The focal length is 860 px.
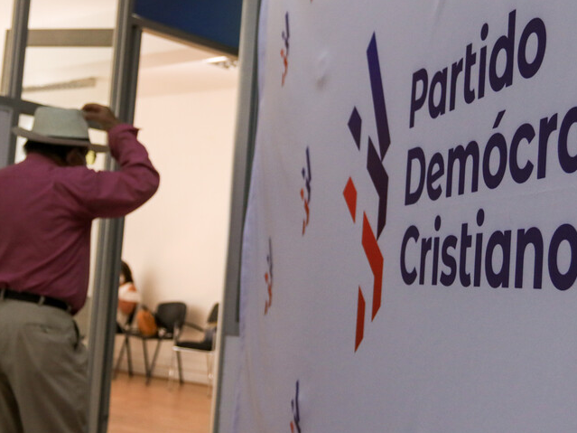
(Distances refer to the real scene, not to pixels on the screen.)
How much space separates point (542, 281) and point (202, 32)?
431 cm

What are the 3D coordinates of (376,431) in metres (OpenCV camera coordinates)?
(0.19, 0.45, 1.80)

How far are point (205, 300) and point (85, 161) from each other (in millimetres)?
6592

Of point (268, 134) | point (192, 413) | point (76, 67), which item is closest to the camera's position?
point (268, 134)

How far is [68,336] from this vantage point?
10.6 feet

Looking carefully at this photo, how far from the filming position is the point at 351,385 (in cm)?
197

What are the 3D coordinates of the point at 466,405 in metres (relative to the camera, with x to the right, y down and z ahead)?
(0.30, 0.31, 1.42)

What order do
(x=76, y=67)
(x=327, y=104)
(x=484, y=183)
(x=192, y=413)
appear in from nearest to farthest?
(x=484, y=183)
(x=327, y=104)
(x=76, y=67)
(x=192, y=413)

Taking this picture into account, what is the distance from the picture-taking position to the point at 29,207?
3224mm

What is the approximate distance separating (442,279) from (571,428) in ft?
1.46

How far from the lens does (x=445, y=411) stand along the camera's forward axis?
1.49 meters

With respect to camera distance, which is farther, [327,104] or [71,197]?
[71,197]

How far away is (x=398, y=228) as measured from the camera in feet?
5.67

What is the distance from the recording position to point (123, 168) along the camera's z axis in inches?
132

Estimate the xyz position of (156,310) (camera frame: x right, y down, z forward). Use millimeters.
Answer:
(-1537, 1096, 10115)

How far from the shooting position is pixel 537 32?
1.30 meters

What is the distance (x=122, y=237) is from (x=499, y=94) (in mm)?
3721

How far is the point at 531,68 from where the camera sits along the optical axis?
1.31 meters

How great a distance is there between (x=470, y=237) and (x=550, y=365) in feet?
1.03

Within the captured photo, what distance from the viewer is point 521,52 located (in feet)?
4.38

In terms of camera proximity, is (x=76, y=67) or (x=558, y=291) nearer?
(x=558, y=291)

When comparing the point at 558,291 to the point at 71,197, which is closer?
the point at 558,291

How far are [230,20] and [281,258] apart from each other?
10.1 ft
